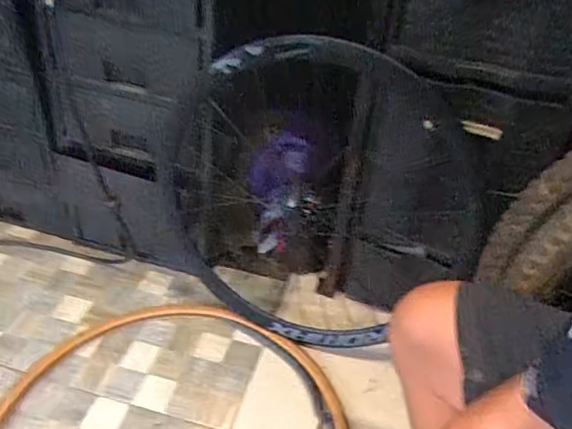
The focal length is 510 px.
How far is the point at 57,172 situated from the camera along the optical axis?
1190mm

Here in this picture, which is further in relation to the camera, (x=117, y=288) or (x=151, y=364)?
(x=117, y=288)

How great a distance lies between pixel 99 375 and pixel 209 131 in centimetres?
53.6

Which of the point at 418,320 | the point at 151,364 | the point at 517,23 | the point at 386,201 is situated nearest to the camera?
the point at 418,320

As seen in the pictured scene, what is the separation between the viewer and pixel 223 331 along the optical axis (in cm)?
112.3

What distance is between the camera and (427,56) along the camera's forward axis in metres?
0.874

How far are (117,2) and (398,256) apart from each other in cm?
71.5

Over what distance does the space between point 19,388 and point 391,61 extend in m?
0.904

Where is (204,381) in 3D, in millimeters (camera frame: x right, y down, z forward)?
(-165, 338, 1040)

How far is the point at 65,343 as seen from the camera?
1.078 metres

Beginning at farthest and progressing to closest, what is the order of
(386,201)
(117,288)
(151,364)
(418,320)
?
(117,288)
(151,364)
(386,201)
(418,320)

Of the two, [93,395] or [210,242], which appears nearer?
[93,395]

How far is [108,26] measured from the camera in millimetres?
950

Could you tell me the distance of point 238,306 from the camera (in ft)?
3.702

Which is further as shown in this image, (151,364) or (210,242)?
(210,242)

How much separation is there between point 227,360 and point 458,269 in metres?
0.521

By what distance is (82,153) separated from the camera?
1.097 meters

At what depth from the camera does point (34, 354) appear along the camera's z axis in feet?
3.490

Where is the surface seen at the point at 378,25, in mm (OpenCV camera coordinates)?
(129, -263, 705)

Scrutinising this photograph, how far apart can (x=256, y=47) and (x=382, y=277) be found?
1.848 feet

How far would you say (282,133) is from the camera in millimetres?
1076

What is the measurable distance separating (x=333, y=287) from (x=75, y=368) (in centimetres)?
57.2

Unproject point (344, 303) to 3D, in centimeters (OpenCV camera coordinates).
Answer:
(13.9, 20.9, 120.0)
